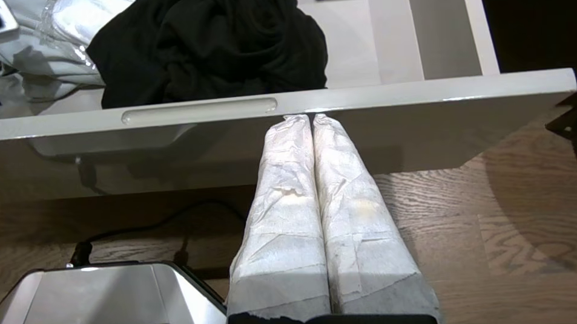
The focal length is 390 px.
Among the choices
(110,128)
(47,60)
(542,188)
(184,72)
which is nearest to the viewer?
(110,128)

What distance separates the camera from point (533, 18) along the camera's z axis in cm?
97.1

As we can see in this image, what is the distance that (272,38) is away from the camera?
39.1 cm

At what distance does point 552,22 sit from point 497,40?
0.470ft

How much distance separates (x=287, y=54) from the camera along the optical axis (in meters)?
0.405

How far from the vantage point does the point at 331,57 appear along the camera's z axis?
0.550 metres

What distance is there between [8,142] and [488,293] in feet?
2.835

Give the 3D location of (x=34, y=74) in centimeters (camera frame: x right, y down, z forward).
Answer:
(-37.0, -12.8, 55.2)

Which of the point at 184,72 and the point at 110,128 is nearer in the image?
the point at 110,128

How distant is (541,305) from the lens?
806 millimetres

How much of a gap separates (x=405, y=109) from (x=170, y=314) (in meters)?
0.483

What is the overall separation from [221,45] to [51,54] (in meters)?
0.315

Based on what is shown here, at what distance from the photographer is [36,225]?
915 millimetres

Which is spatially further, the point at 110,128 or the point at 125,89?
the point at 125,89

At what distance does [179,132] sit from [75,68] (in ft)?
1.100

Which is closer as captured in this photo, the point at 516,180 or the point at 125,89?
the point at 125,89

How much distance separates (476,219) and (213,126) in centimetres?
72.6

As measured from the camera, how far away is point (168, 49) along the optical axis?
17.15 inches

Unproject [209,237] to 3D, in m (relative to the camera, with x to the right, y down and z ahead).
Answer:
(-0.178, 0.172, 0.884)

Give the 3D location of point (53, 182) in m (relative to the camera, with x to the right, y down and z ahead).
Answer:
(-0.271, 0.024, 0.442)

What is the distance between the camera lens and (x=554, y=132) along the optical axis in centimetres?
89.1

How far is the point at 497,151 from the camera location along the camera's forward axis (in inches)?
35.14

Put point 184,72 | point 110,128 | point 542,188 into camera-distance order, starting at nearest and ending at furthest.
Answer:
point 110,128 < point 184,72 < point 542,188
